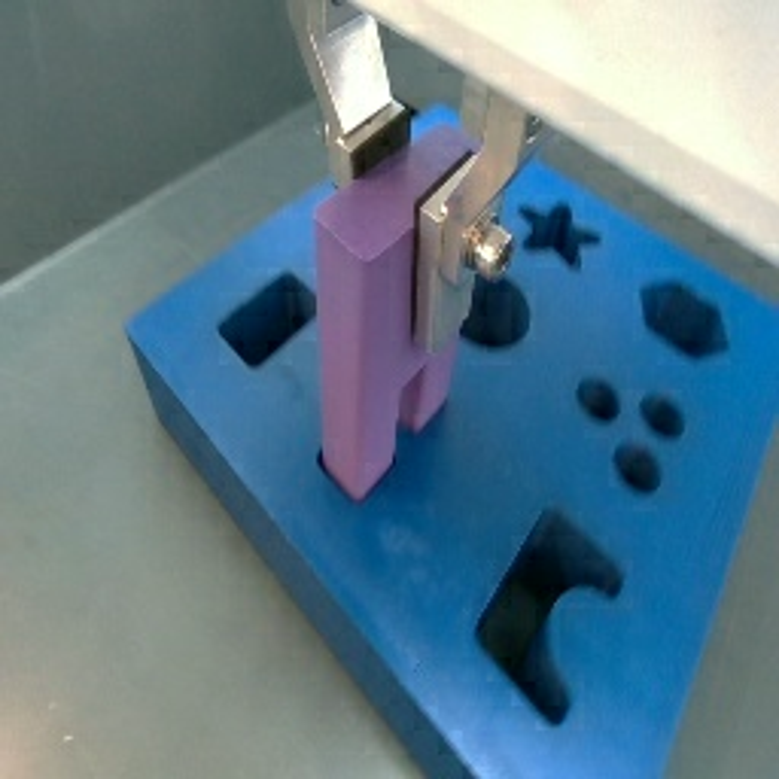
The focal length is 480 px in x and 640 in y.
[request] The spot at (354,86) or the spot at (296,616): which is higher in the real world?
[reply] the spot at (354,86)
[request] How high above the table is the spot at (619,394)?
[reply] around 4.7 centimeters
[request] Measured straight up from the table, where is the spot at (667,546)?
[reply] around 4.7 centimeters
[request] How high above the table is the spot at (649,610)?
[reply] around 4.8 centimeters
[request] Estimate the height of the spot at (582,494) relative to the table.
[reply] around 4.7 centimeters
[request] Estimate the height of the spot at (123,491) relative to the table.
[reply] around 0.0 centimeters
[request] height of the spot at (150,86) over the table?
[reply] around 4.8 centimeters
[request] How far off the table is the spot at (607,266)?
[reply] around 4.7 centimeters
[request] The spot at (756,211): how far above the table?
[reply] around 16.6 centimeters
